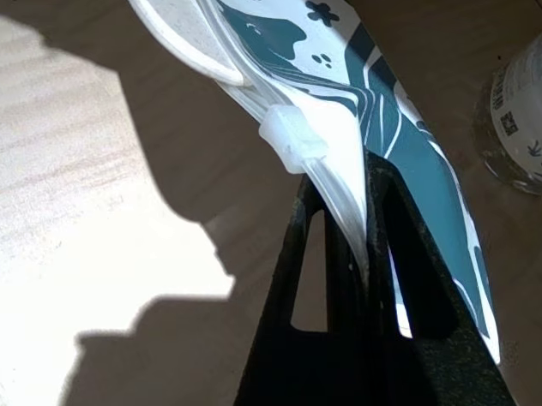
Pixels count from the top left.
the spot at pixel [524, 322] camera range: 24.8 centimeters
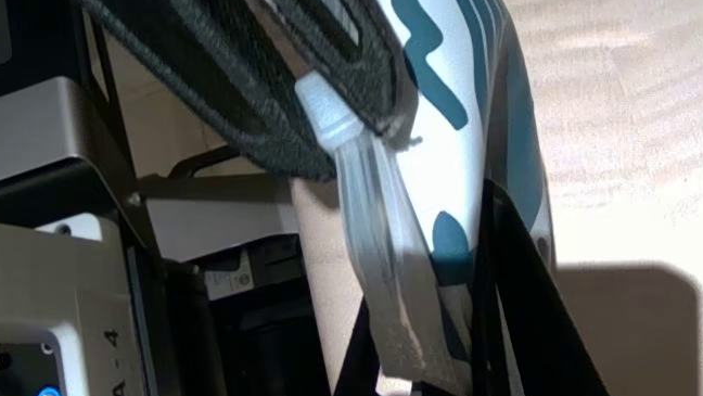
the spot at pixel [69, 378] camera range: 34.5 centimeters
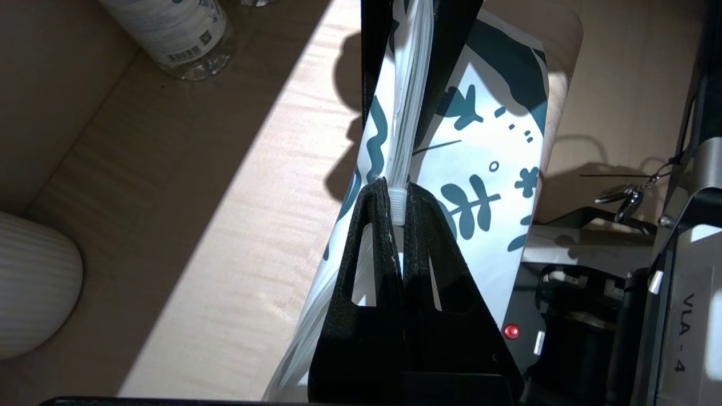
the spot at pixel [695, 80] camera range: 37.4 centimeters
